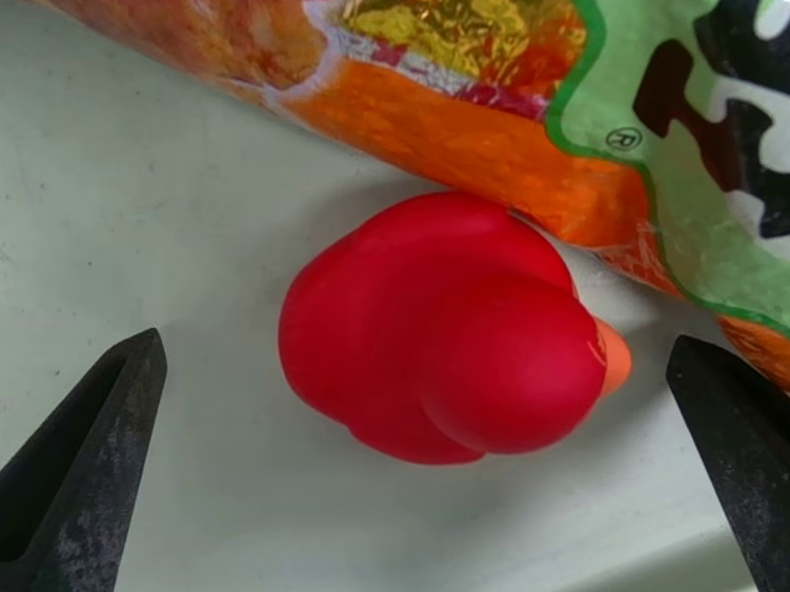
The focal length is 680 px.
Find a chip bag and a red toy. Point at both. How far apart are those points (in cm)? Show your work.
Chip bag: pixel (742, 161), depth ≈ 7.0 cm
Red toy: pixel (443, 328), depth ≈ 9.6 cm
Difference across the image ≈ 3.2 cm
Depth difference = 9.6 - 7.0 = 2.6 cm
Distance = √(difference across the image² + depth difference²) = √(3.2² + 2.6²) = 4.1 cm
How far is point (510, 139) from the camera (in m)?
0.084
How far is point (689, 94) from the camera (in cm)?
6.8
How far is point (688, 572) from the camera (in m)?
0.142
